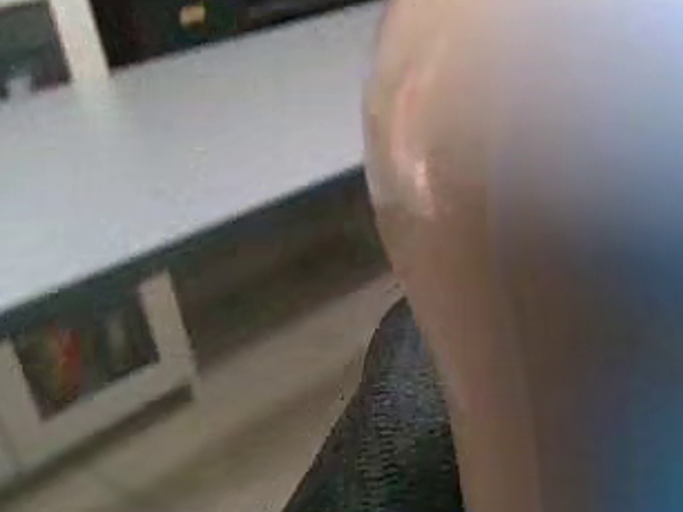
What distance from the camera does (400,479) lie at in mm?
64

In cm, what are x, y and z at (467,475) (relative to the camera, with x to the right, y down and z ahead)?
(0.8, 1.4, 5.8)

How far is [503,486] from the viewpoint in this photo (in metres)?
0.055

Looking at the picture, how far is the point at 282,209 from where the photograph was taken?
68.9 centimetres

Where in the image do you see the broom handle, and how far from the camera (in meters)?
[630, 124], 0.050 meters

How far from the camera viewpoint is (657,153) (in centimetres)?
4.9

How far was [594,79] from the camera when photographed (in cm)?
5.0

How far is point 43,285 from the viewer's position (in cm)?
61.0

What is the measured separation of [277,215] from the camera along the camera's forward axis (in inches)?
26.98

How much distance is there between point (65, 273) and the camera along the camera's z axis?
620 millimetres
